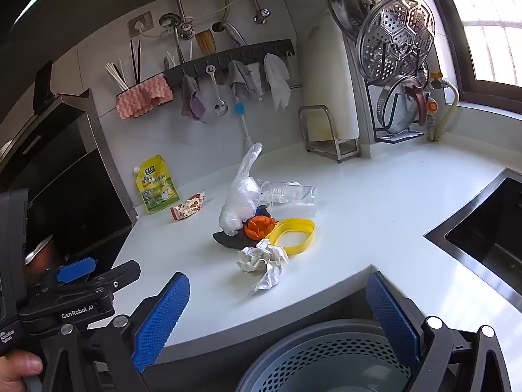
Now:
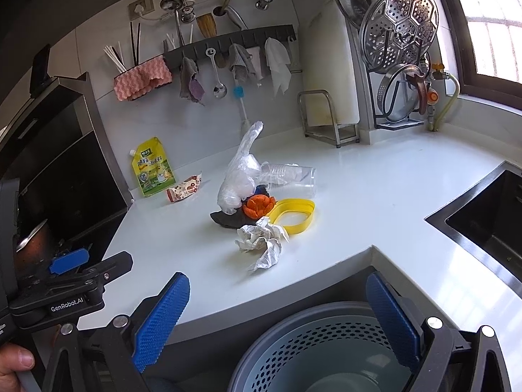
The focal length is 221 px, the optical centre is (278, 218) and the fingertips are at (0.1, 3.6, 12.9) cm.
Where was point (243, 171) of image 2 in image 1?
[242, 194]
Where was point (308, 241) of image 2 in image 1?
[308, 261]
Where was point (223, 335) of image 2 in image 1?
[226, 353]
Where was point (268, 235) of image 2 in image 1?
[268, 257]
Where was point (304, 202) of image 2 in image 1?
[304, 221]
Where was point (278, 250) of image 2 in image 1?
[278, 272]
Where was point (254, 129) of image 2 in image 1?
[253, 151]
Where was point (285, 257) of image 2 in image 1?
[285, 278]
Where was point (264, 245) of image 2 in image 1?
[265, 267]
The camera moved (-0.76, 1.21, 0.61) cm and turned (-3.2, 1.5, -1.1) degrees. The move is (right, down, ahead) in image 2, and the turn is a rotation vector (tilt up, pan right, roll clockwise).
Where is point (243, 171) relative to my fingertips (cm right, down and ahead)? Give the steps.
Match in image 1: (242, 194)
Lens distortion: small
With the camera's turn undone = (242, 194) rotated by (3.2, -1.5, 1.1) degrees = (236, 181)
Disparity in y = 181 − 171 = 10 px
Pixels from centre = 181 − 218 = -37 px
Depth = (focal length × move down − pixels from centre × move ahead) / disparity = (221 × 1.21 − (-37) × 0.61) / 10 = (267.41 − (-22.57)) / 10 = 289.98 / 10 = 29.0 cm
Right of the camera ≈ -4.7 cm
Down from the camera ≈ -6.4 cm
Offset = (right, down, depth) − fingertips = (-4.7, -6.4, 29.0) − (0.1, 3.6, 12.9) = (-4.8, -10.0, 16.1) cm
Between the fingers? no
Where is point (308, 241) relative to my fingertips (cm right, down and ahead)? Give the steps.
Match in image 1: (308, 261)
Lens distortion: small
With the camera's turn undone = (308, 261) rotated by (3.2, -1.5, 1.1) degrees = (301, 249)
Disparity in y = 249 − 241 = 8 px, too small to triangulate
Depth by eye ≈ 29.2 cm
Right of the camera = (x − centre x) × depth / focal length = (308 − 278) × 29.2 / 221 = 4.0 cm
Down from the camera = (y − centre y) × depth / focal length = (241 − 218) × 29.2 / 221 = 3.0 cm
Offset = (right, down, depth) − fingertips = (4.0, 3.0, 29.2) − (0.1, 3.6, 12.9) = (3.9, -0.6, 16.3) cm
Between the fingers? no
